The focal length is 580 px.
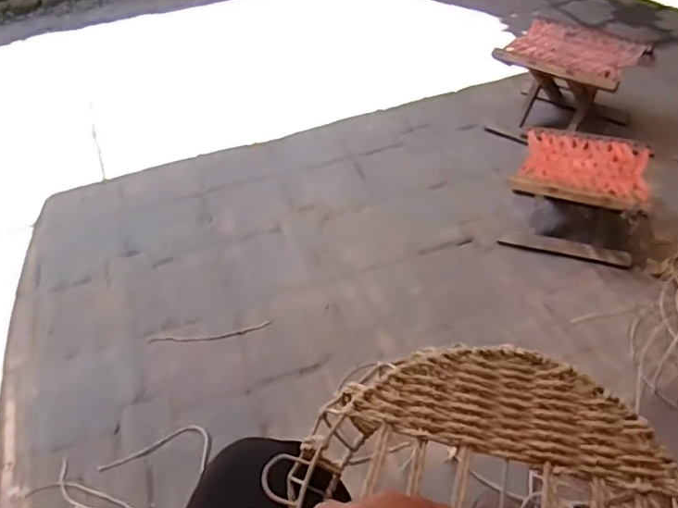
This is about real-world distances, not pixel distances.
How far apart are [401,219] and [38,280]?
2.805ft

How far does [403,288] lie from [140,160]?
95.9 cm

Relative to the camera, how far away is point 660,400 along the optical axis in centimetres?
102.5

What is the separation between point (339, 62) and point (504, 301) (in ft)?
4.326

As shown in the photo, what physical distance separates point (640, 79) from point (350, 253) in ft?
4.501

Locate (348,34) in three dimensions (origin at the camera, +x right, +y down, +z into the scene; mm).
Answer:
(39, -863, 2280)

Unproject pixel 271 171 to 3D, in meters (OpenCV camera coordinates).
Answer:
(-0.185, -0.228, 1.602)

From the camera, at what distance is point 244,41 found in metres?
2.358

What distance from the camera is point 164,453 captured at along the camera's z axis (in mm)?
1003

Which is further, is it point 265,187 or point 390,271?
point 265,187

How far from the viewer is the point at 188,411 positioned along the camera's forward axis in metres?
1.061

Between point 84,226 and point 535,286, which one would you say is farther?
point 84,226

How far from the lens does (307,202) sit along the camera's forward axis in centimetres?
151.6

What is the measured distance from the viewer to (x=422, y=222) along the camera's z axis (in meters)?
1.418

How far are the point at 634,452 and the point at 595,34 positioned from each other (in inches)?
56.56

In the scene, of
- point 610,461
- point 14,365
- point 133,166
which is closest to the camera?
point 610,461

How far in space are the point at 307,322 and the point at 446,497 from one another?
0.451 meters

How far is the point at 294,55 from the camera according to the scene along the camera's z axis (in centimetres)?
224.8

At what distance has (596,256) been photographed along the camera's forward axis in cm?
129.5

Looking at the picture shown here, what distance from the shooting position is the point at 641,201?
3.756ft

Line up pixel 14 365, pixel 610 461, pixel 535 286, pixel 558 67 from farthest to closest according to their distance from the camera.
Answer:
pixel 558 67 > pixel 535 286 > pixel 14 365 > pixel 610 461

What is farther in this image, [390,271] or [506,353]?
[390,271]

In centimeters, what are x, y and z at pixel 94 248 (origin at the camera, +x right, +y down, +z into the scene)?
(-58.1, -1.3, 138.2)
